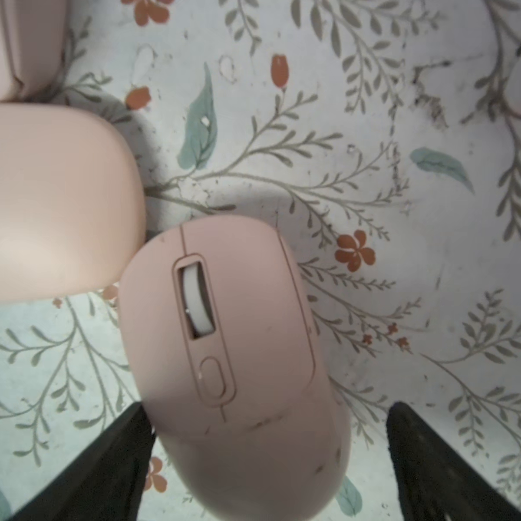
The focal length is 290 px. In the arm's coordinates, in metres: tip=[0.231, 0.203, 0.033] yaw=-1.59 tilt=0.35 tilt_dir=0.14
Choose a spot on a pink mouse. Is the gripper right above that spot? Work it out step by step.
Pink mouse: at (231, 343)
Going straight down, the gripper lands at: (271, 421)
Gap right in the image: about -0.011 m
Gap up in the image: about 0.030 m
Image right, in the arm's axes = (cos(yaw), sin(yaw)) = (cos(-1.59), sin(-1.59)) = (-0.019, -1.000)
Image up, in the arm's axes = (-sin(yaw), cos(yaw)) = (1.000, -0.019)
Move = gap right * image right + gap up * image up = -0.011 * (-0.019, -1.000) + 0.030 * (1.000, -0.019) = (0.030, 0.010) m
New position = tip + move = (0.231, 0.203) + (0.030, 0.010) = (0.261, 0.213) m
Length of the move = sqrt(0.030^2 + 0.010^2) = 0.032 m
Lined up (within 0.02 m)? 0.032 >= 0.02, so no
